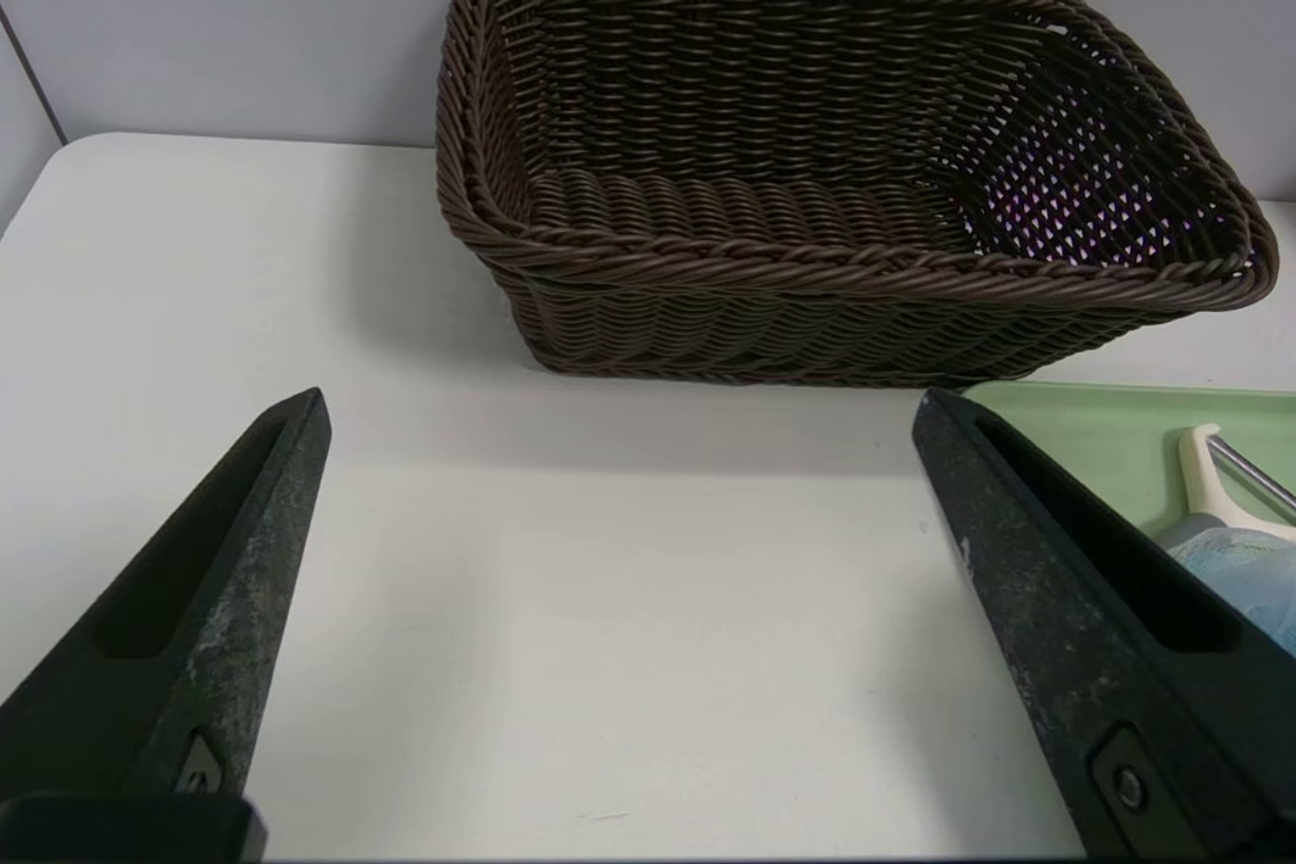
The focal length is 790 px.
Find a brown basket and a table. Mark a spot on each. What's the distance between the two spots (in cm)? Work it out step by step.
Brown basket: at (827, 256), depth ≈ 25.4 cm
Table: at (534, 634), depth ≈ 27.7 cm
Gap in the image plane ≈ 15.9 cm
Depth gap = 27.7 - 25.4 = 2.3 cm
Total distance = √(gap in the image plane² + depth gap²) = √(15.9² + 2.3²) = 16.1 cm
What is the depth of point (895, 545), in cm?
30.7
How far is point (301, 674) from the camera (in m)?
0.26
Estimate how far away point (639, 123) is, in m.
0.40
